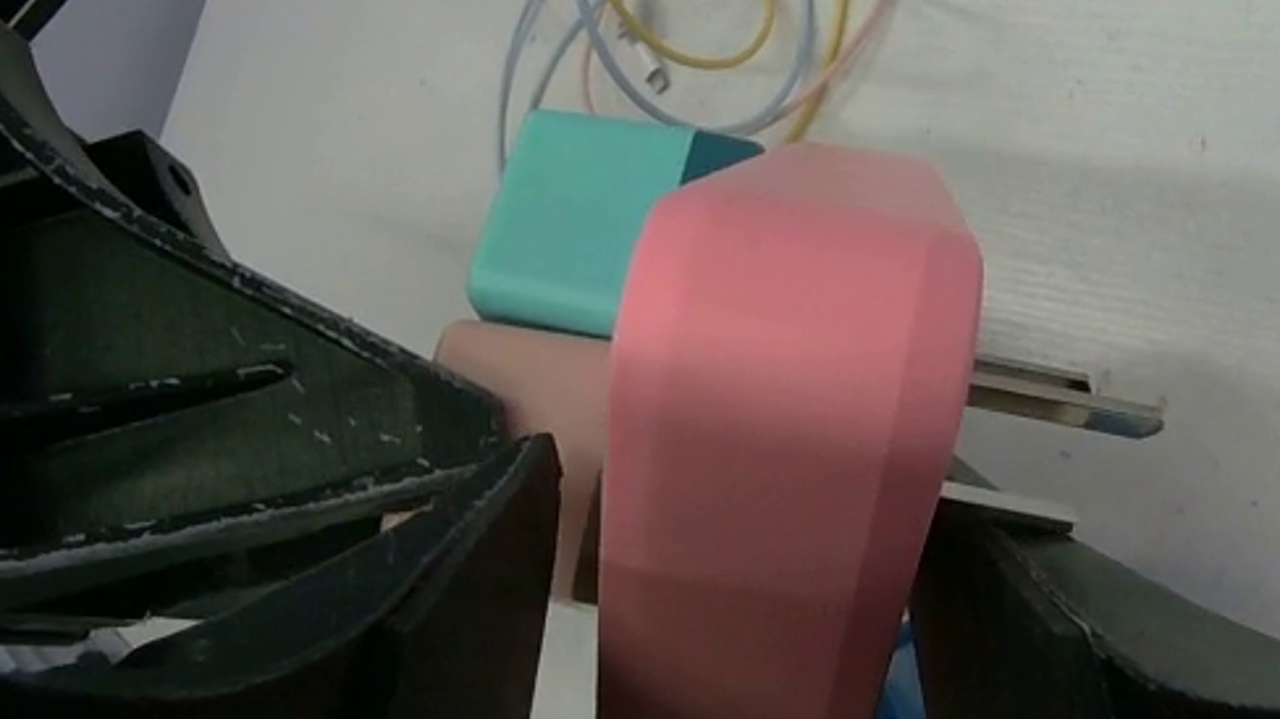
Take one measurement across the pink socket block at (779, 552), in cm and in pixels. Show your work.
Actual span ≈ 2.8 cm
Edge pixels: (602, 542), (916, 561)
Apparent span = √((916 − 602)² + (561 − 542)²) = 315 px
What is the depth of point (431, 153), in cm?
46.8
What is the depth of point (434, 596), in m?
0.091
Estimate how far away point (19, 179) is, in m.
0.158
